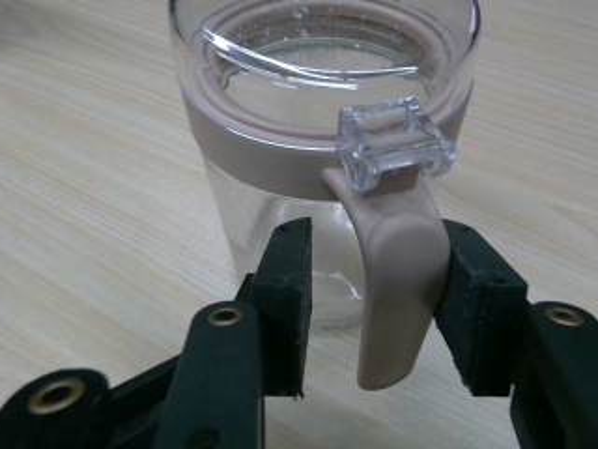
Q1. distance the surface at (88, 165) and the surface at (511, 43)
Options: 276.1 cm | 29.9 cm | 62.8 cm | 131.7 cm
A1. 29.9 cm

Q2. What's the straight distance from the surface at (163, 259) over to the surface at (28, 173)?
Options: 9.5 cm | 29.1 cm | 20.0 cm | 13.8 cm
A2. 9.5 cm

Q3. what is distance of the surface at (163, 259) to the camera
Options: 18.4 cm | 27.6 cm | 8.2 cm | 12.3 cm
A3. 18.4 cm

Q4. does the surface at (92, 345) sit closer to the lens than the surface at (432, 231) does
Options: Yes | No
A4. No

